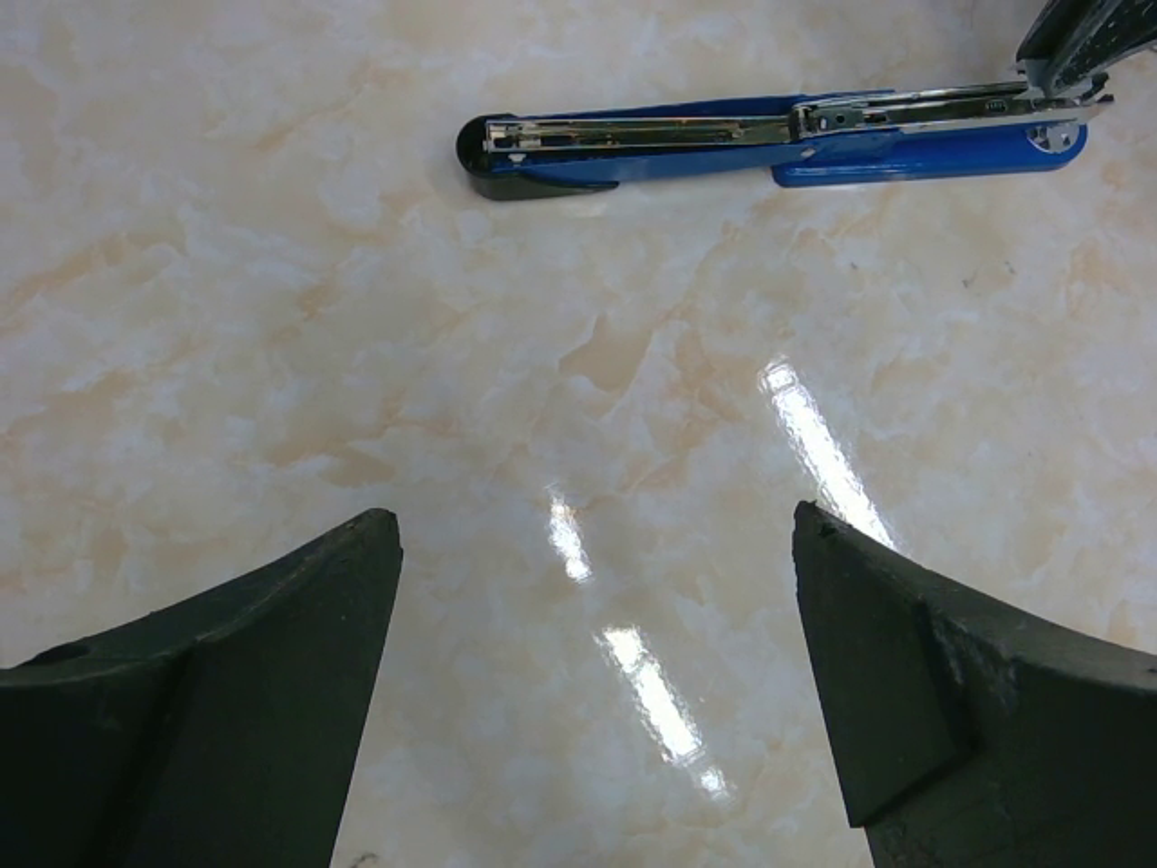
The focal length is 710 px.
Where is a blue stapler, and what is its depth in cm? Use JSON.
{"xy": [1022, 125], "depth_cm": 31.1}
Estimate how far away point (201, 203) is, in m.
0.291
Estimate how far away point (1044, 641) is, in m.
0.077
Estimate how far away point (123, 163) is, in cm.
28.9
